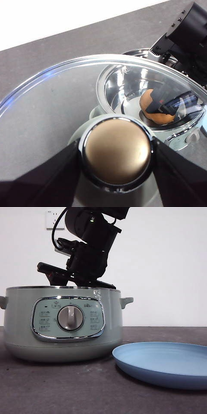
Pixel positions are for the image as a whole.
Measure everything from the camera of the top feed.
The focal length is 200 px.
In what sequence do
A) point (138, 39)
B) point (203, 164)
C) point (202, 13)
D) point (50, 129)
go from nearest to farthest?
point (202, 13) < point (203, 164) < point (50, 129) < point (138, 39)

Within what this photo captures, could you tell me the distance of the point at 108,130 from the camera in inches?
4.00

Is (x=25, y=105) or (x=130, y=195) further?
(x=25, y=105)

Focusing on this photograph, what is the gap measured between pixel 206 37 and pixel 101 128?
25.9 centimetres

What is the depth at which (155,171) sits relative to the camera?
0.276 feet

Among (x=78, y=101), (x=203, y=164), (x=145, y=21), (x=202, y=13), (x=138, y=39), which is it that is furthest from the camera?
(x=145, y=21)

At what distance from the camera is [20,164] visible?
49.6cm

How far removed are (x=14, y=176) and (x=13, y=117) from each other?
0.594 feet

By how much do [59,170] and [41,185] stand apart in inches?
0.72

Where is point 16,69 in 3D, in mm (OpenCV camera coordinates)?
(-309, -120, 721)

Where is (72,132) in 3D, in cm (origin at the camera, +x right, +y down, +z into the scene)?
(-8.2, 7.8, 53.1)

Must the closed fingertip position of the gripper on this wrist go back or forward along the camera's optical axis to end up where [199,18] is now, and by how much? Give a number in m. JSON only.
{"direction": "forward", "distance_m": 0.141}

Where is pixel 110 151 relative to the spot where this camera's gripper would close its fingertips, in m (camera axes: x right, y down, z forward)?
(-0.006, -0.004, -0.037)

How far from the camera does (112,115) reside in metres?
0.110

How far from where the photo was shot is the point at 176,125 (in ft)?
1.200

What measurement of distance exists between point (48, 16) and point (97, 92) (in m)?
0.498

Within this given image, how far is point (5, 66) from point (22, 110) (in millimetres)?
238

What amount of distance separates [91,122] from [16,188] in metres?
0.066

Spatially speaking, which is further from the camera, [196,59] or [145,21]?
[145,21]

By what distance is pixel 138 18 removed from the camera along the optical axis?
0.821m

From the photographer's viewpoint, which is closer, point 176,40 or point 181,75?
point 181,75

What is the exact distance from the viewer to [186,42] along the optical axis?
0.294 meters

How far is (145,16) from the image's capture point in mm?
826

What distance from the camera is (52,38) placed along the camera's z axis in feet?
2.670

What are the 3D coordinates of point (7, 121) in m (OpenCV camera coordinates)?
(-0.275, 0.053, 0.583)

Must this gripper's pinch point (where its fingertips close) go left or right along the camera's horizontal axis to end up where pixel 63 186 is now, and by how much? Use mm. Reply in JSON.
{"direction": "left", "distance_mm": 22}

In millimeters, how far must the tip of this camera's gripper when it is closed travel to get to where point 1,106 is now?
99
